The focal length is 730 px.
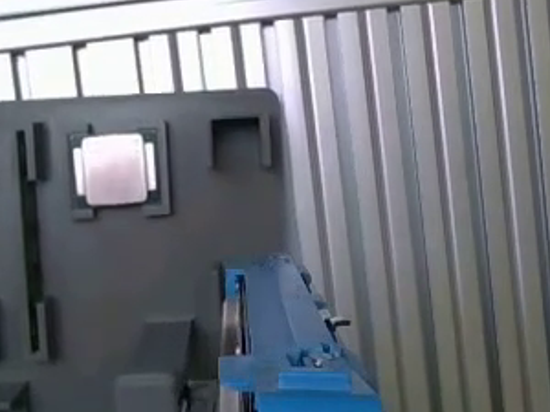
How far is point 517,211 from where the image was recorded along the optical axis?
47.0 centimetres

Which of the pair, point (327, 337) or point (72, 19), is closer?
point (327, 337)

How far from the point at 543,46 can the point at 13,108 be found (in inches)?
13.09

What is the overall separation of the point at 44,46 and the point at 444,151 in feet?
0.850

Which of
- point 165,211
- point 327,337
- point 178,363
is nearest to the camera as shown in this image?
point 327,337

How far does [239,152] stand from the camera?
446 millimetres

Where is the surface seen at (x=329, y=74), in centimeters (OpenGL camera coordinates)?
(3.3, 8.3, -45.7)

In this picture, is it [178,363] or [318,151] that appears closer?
[178,363]

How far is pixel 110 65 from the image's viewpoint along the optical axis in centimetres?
44.5

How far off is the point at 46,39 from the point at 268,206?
0.173 m

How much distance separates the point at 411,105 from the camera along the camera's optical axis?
462 millimetres

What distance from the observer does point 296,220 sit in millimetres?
460

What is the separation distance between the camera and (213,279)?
1.479 feet

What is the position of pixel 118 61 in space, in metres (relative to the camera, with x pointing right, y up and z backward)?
(-0.098, 0.090, -0.445)

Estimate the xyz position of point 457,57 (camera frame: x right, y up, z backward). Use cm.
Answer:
(11.4, 9.4, -46.5)

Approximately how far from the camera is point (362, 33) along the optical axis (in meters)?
0.458

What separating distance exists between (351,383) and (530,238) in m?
0.378

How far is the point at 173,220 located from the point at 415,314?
6.44 inches

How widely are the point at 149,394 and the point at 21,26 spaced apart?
0.828ft

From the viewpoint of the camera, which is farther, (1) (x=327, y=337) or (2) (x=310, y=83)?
(2) (x=310, y=83)

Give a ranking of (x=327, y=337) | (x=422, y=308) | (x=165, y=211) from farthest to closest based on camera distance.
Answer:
(x=422, y=308), (x=165, y=211), (x=327, y=337)

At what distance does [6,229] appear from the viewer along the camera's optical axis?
438 millimetres

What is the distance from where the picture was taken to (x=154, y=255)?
1.467ft
